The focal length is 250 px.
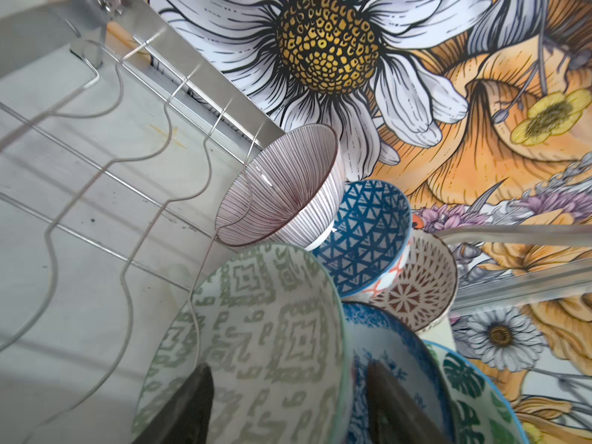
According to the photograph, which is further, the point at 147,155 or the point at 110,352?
the point at 147,155

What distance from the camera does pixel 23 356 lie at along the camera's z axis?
0.403ft

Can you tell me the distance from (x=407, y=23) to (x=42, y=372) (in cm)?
35.8

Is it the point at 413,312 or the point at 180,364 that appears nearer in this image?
the point at 180,364

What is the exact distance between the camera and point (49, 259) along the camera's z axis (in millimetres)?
146

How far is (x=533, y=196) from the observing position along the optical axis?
0.37 m

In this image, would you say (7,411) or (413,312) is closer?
(7,411)

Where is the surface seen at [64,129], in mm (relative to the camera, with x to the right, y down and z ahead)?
(-170, -63, 182)

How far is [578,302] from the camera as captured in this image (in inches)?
17.91

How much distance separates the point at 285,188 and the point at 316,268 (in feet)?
0.43

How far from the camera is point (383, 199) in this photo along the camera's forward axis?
0.23 meters

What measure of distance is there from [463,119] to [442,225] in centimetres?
18.7

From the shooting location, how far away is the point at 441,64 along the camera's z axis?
0.853 ft

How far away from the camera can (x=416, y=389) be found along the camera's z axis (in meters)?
0.14

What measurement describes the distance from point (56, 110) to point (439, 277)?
33.4 centimetres

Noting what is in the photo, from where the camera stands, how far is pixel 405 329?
0.14m

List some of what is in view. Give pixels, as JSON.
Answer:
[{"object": "grey-green bowl", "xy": [256, 337]}]

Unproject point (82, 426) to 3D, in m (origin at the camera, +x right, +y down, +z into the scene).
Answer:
(-0.116, 0.104, 0.126)
